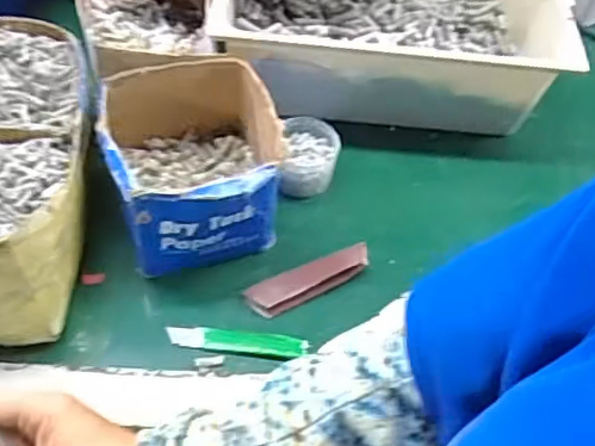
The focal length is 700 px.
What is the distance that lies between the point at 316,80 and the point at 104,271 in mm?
278

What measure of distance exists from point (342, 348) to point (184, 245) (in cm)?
22.6

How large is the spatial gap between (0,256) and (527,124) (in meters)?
0.546

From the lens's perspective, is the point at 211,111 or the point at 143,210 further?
the point at 211,111

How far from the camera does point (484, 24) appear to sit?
0.848 meters

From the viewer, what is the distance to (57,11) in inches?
33.41

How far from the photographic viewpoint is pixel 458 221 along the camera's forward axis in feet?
2.290

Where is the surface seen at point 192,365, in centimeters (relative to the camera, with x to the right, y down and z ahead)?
(-8.6, 11.6, 57.2)

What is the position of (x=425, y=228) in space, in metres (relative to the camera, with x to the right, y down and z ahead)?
(0.126, 0.005, 0.696)

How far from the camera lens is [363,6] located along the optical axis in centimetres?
77.5

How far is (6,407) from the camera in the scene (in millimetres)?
386

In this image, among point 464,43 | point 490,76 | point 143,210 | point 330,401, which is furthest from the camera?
point 464,43

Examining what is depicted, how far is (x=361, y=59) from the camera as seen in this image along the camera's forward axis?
660 mm

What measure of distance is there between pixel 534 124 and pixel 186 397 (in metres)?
0.469

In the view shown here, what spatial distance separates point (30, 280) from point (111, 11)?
0.325 metres

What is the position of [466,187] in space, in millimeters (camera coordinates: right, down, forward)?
(171, -35, 712)

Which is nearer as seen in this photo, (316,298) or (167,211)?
(167,211)

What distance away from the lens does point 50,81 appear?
1.943 ft

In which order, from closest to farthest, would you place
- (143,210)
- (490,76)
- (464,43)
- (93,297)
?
1. (143,210)
2. (93,297)
3. (490,76)
4. (464,43)

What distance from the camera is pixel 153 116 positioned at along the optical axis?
0.644m

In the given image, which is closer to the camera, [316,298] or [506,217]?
[316,298]

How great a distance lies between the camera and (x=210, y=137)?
682 mm

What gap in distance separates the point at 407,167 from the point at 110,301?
0.324 metres
